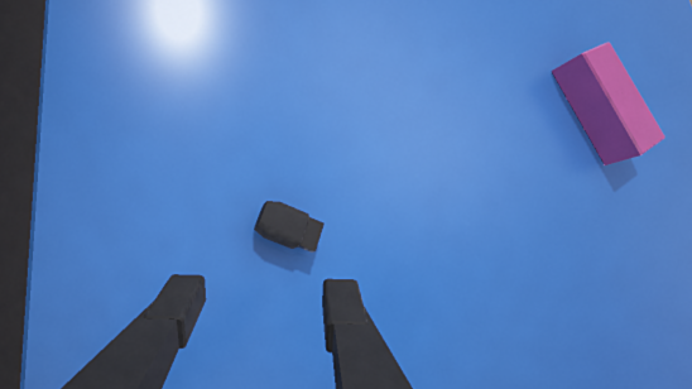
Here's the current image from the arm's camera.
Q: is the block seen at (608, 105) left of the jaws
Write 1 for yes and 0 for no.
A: 0
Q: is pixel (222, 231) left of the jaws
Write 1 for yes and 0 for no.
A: 1
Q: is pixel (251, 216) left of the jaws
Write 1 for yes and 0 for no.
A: 1
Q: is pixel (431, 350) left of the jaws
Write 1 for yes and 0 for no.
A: 0
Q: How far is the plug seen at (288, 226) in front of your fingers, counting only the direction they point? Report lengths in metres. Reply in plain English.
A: The gripper's remaining advance to be level with the plug seen at (288, 226) is 0.062 m.
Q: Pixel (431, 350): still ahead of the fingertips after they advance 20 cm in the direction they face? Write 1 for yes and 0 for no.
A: 0
